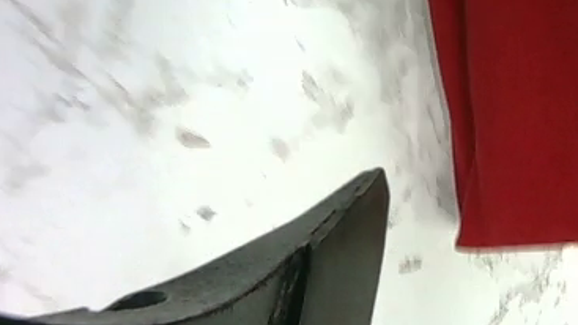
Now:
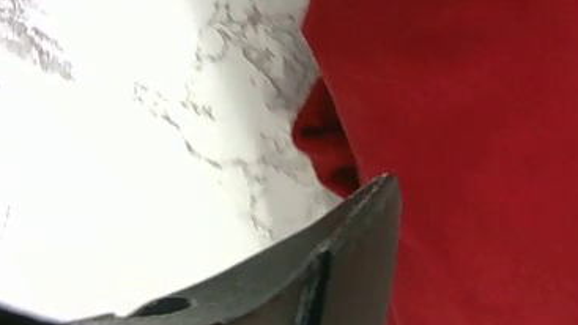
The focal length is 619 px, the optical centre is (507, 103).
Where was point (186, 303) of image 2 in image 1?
on the gripper
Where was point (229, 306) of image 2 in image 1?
on the gripper
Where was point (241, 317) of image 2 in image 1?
on the gripper
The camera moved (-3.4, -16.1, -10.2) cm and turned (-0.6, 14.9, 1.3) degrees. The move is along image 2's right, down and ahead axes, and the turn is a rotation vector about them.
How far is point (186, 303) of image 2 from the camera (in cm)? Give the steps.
Match in image 1: it moves with the camera, so can't triangulate
Depth: about 7.0 cm
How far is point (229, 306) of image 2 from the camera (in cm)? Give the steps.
Match in image 1: it moves with the camera, so can't triangulate
Depth: about 6.8 cm
